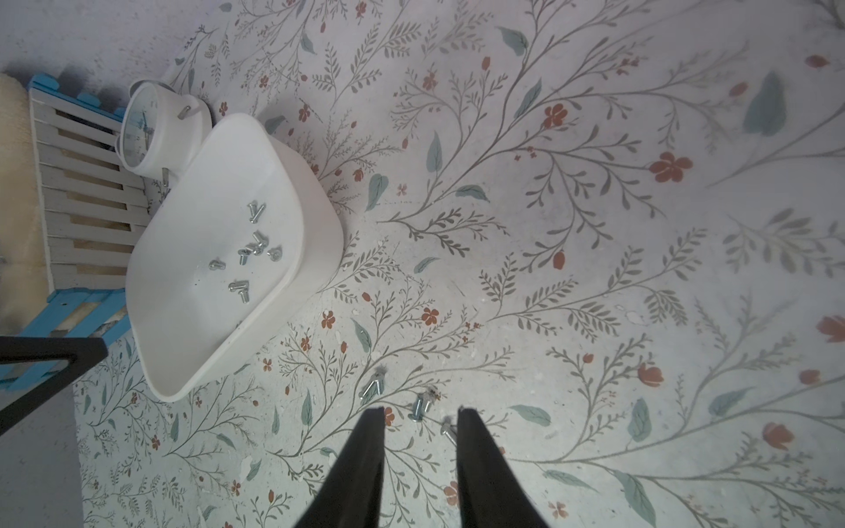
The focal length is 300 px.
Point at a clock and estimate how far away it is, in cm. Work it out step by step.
Pixel: (165, 127)
Edges: (146, 176), (176, 92)
Size in pixels = sqrt((176 - 146)**2 + (176 - 92)**2) = 89 px
True size ~ 9.8 cm
Depth = focal length * true size / size in pixels = 300 * 9.8 / 89 = 33.0 cm
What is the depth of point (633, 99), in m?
0.19
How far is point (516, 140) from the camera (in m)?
0.22
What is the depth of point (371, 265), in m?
0.26
